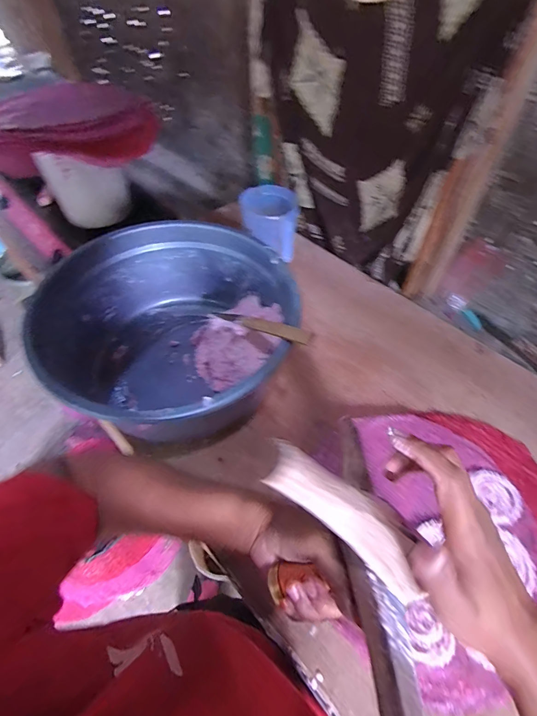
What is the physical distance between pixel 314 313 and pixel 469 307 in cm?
39.9

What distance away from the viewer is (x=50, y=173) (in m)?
0.909

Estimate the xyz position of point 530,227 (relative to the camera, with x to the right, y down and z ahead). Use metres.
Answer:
(0.525, -0.262, 0.718)

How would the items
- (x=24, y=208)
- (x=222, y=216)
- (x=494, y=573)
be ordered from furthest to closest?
(x=24, y=208) → (x=222, y=216) → (x=494, y=573)

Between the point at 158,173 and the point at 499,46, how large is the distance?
1.077m

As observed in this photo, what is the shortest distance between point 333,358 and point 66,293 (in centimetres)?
50.4

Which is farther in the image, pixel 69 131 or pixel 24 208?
pixel 24 208

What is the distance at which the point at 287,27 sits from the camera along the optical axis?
71.1 cm

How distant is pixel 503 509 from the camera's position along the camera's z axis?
1.741ft

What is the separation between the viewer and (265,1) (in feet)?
2.398

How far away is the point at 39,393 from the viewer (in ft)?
5.691

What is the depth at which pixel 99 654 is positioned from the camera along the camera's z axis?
0.798ft

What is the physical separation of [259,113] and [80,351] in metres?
0.789

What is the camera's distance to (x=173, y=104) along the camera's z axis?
1324mm

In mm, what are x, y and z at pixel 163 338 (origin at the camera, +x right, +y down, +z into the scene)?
(-217, -39, 739)

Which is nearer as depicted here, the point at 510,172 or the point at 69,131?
the point at 510,172

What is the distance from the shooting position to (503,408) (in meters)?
0.640

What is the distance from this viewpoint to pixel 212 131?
1.297 metres

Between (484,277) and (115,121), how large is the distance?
94.3 centimetres

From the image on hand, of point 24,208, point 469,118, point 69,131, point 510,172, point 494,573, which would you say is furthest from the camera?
point 24,208

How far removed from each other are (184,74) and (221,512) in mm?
1462

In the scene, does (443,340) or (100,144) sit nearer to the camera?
(443,340)

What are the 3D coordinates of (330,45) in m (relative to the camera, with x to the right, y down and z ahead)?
(0.115, -0.576, 0.660)
